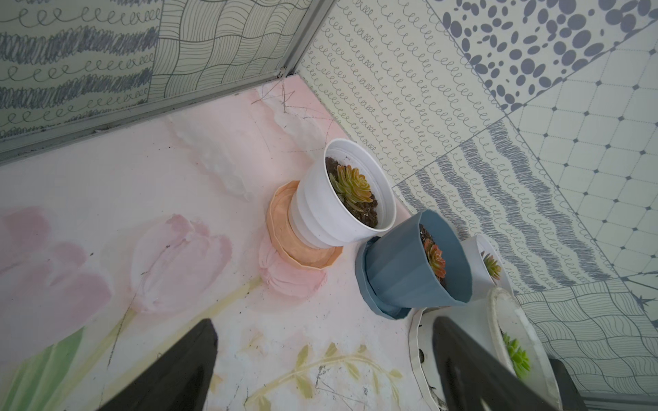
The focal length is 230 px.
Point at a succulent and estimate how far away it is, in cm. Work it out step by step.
Location: (350, 184)
Edges: (337, 166), (362, 202)
Apparent span = sqrt((362 - 337)^2 + (202 - 166)^2) = 44 px
Physical span ≈ 5.6 cm
Depth = focal length * physical span / apparent span = 230 * 5.6 / 44 = 29.3 cm
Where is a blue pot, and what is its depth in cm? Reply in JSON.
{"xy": [403, 280], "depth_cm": 33.0}
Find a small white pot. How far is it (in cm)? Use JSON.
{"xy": [325, 226], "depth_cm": 28.0}
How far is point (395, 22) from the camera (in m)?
0.447
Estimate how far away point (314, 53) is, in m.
0.543
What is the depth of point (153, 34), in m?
0.266
